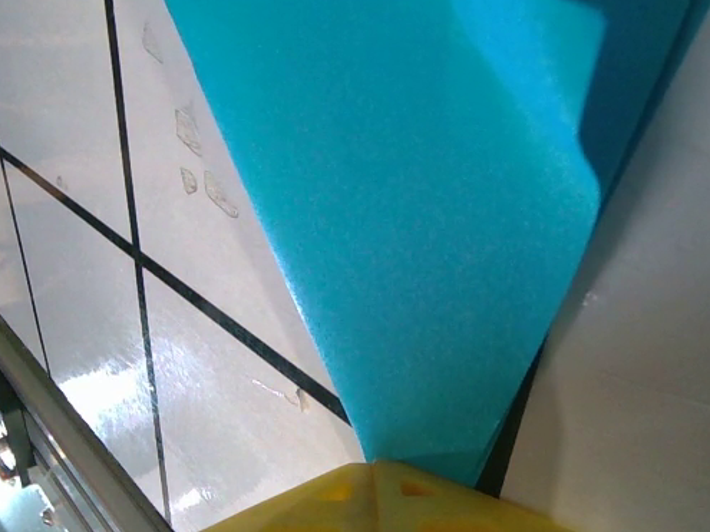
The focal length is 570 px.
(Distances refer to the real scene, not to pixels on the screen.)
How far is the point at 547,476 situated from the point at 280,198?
0.052m

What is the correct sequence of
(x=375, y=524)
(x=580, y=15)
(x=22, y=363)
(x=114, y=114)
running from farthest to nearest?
(x=22, y=363) > (x=114, y=114) > (x=375, y=524) > (x=580, y=15)

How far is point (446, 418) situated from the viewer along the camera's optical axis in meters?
0.074

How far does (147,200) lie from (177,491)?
3.69 inches

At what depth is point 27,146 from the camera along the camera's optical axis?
0.566 ft

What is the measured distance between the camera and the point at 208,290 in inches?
4.59

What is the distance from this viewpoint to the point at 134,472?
195 millimetres

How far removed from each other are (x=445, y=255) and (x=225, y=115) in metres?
0.043

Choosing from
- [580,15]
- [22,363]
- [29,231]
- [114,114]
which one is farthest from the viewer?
[22,363]

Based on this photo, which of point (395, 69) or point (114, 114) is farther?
point (114, 114)

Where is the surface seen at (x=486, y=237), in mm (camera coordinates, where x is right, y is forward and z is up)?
(14, 61, 3)

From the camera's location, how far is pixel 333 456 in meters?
0.101

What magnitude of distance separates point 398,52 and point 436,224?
19 millimetres

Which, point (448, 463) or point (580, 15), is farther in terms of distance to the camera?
point (448, 463)

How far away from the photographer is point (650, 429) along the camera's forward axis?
0.057 metres

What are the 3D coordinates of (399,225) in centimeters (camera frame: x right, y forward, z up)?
(0.5, 6.9, 0.5)

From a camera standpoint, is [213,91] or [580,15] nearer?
[580,15]

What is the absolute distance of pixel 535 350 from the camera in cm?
6.2

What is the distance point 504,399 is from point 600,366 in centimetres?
1.3

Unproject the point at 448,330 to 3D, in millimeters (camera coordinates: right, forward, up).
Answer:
(11, 69, -8)

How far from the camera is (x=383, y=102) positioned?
65 mm

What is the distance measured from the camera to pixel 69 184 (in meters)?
0.156

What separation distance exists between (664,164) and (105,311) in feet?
0.511
